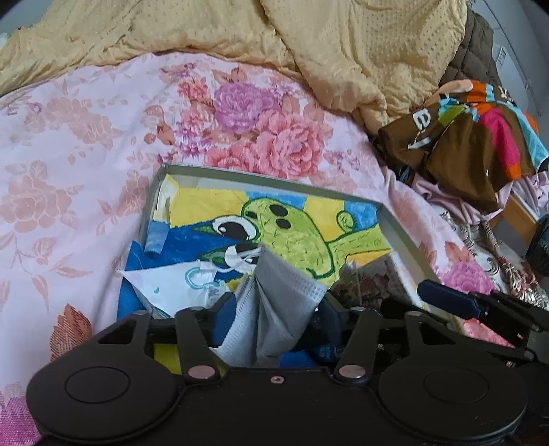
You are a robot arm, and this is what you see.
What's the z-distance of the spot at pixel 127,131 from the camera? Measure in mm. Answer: around 272 mm
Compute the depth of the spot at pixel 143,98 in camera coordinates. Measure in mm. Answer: around 307 mm
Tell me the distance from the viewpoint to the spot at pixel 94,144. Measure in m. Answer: around 0.230 m
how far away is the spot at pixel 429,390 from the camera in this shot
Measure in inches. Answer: around 1.8 in
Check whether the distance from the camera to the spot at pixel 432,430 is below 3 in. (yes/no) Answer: yes
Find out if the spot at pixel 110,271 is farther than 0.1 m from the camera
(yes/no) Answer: yes
